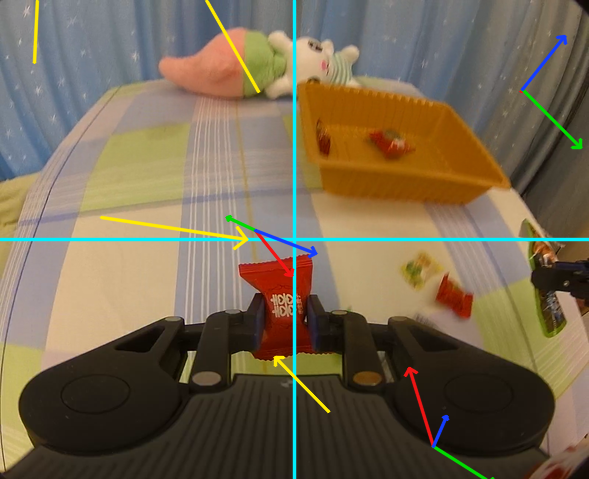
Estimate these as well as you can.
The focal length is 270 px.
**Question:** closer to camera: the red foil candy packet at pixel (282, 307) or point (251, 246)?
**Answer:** red foil candy packet at pixel (282, 307)

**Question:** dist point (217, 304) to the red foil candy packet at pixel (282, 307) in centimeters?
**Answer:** 10.6

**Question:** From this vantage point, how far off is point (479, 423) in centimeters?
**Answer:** 3.7

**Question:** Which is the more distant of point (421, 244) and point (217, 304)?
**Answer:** point (421, 244)

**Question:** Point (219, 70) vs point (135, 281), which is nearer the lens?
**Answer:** point (135, 281)

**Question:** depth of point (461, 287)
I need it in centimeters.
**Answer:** 25.5

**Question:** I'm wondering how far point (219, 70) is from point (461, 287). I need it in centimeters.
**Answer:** 45.5

